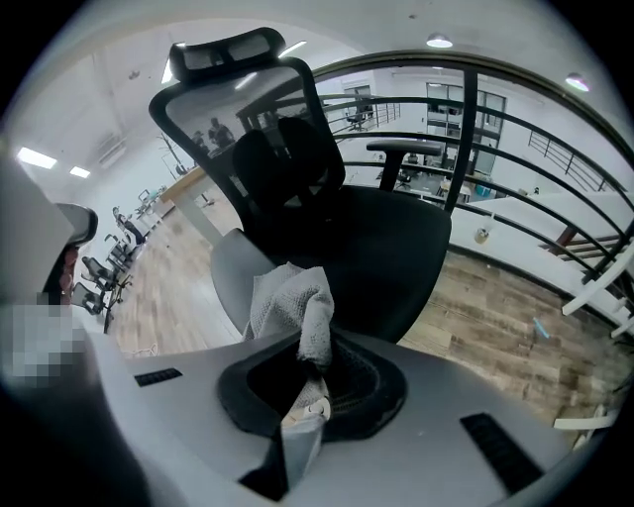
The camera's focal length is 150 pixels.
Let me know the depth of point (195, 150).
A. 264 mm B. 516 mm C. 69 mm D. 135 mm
A
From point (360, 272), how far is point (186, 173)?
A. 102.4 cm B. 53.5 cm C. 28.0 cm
B
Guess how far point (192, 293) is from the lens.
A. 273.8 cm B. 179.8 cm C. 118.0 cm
C
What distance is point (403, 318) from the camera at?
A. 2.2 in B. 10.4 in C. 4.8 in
B
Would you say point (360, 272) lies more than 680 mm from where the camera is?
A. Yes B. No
B
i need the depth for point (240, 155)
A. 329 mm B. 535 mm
A
